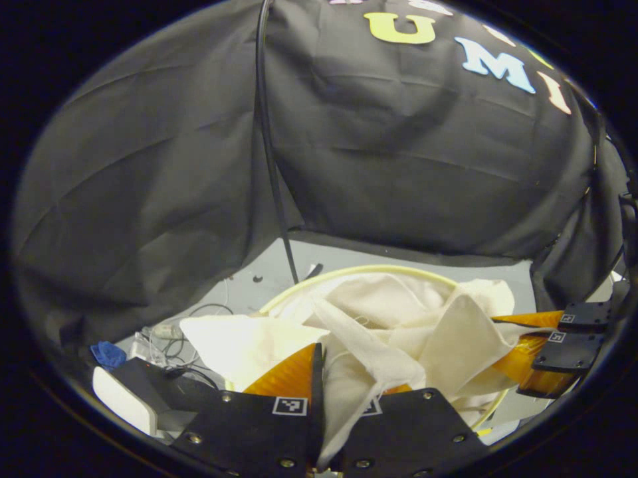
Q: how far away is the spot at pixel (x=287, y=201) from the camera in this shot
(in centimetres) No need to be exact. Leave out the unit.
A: 86
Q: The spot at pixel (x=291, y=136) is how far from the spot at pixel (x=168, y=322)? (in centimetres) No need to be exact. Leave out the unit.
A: 99
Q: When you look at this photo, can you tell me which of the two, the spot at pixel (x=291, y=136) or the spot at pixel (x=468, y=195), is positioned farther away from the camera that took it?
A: spot at pixel (x=291, y=136)
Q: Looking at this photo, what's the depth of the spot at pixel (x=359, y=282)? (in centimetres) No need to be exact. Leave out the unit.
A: 30
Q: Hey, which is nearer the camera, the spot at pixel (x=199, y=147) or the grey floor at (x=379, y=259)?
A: spot at pixel (x=199, y=147)
